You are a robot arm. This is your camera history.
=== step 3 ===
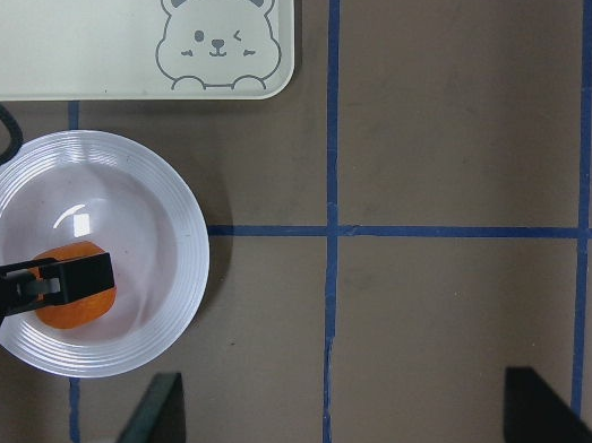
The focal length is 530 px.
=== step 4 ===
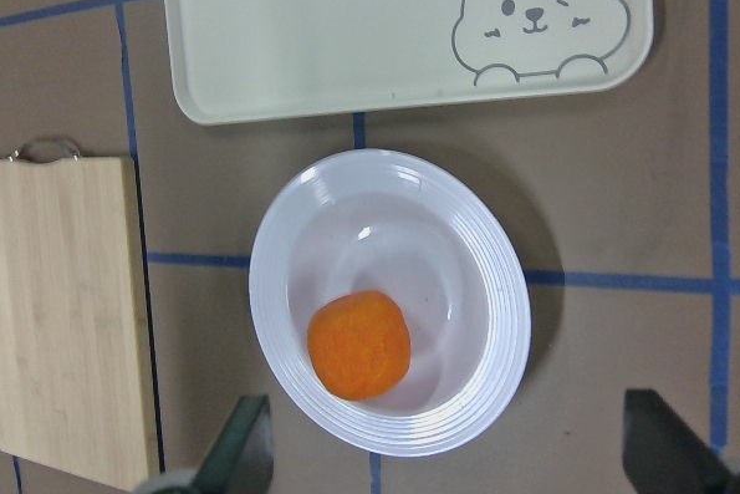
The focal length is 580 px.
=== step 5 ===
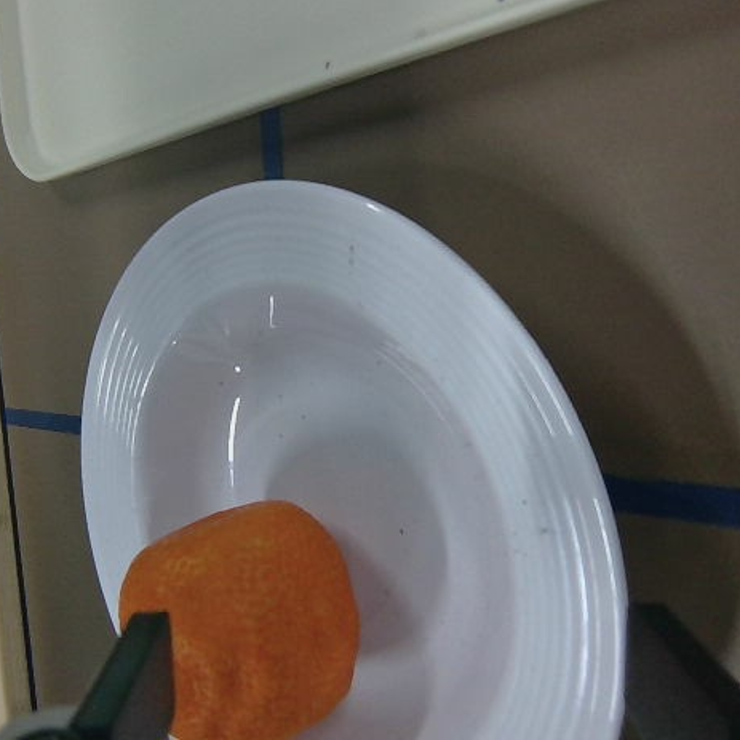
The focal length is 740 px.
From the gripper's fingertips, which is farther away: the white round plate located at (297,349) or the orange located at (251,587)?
white round plate

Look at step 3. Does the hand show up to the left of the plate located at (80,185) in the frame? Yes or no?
No.

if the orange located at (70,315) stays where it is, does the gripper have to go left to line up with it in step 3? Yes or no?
Yes.

